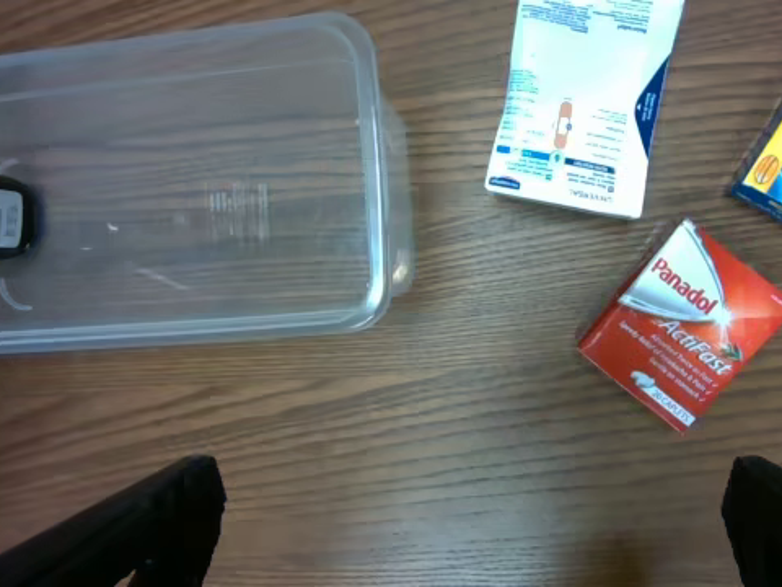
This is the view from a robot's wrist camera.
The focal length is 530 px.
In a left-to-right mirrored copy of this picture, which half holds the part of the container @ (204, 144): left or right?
Right
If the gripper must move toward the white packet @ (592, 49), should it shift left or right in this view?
Right
